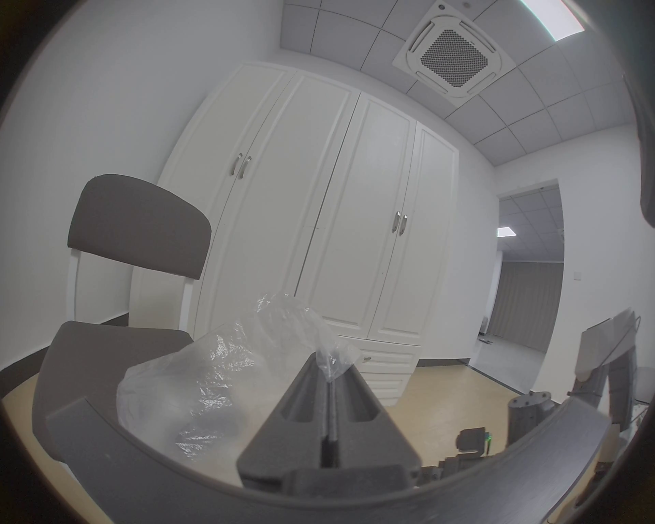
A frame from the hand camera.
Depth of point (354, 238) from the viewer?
Point (354, 238) sits about 79.3 cm away.
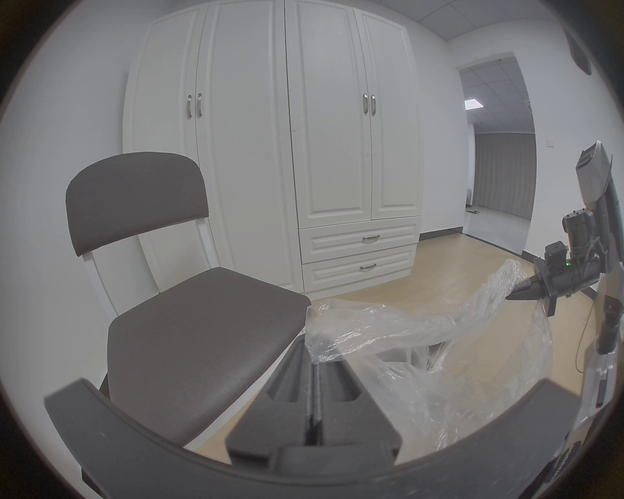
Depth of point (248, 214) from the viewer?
Point (248, 214) sits about 70.7 cm away.
